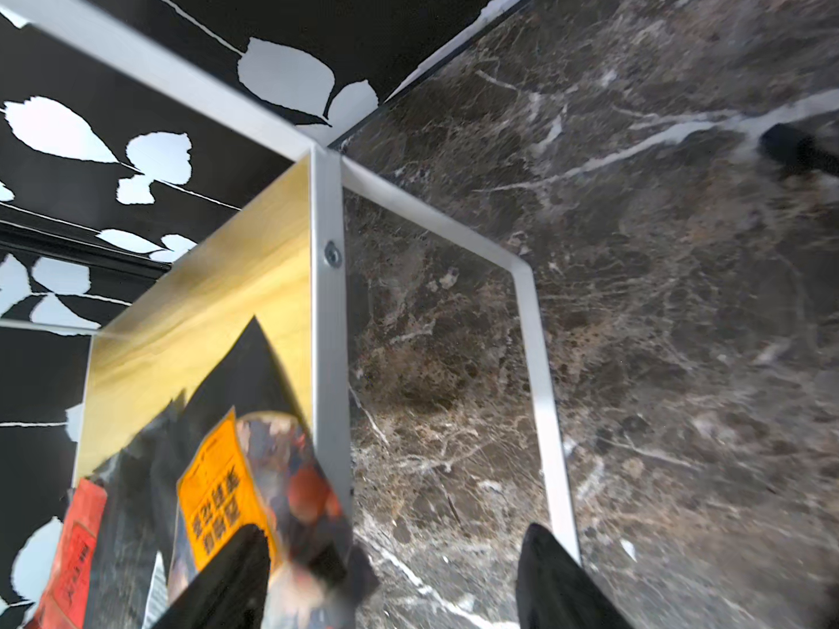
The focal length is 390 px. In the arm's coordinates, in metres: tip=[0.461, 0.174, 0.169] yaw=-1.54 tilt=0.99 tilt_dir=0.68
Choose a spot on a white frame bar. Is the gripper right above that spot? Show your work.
White frame bar: pixel (124, 40)
Where the gripper would land: (388, 538)
Gap right in the picture ≈ -0.025 m
Gap up in the picture ≈ 0.109 m
Picture right, in the arm's axes = (cos(yaw), sin(yaw)) = (cos(-1.54), sin(-1.54)) = (0.031, -1.000)
Picture up, in the arm's axes = (-sin(yaw), cos(yaw)) = (1.000, 0.031)
Move = gap right × picture right + gap up × picture up = -0.025 × (0.031, -1.000) + 0.109 × (1.000, 0.031) = (0.108, 0.028) m
Goal = tip + move = (0.461, 0.174) + (0.108, 0.028) = (0.569, 0.202) m
Distance to move = √(0.108² + 0.028²) = 0.112 m
Lined up (within 0.02 m)? 0.112 ≥ 0.02, so no
